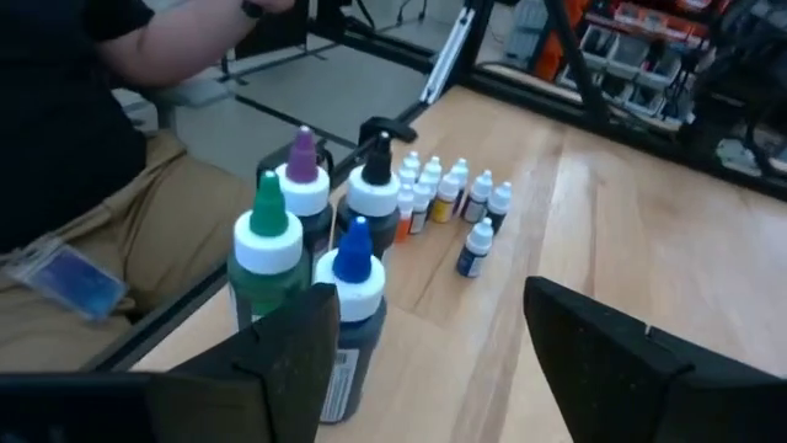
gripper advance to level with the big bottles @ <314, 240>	0.089 m.
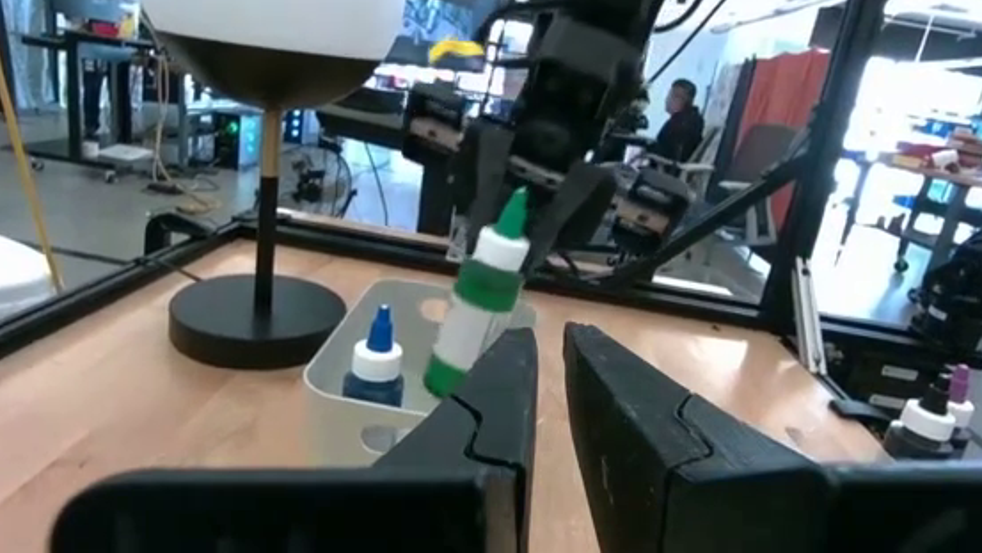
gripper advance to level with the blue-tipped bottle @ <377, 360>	0.158 m.
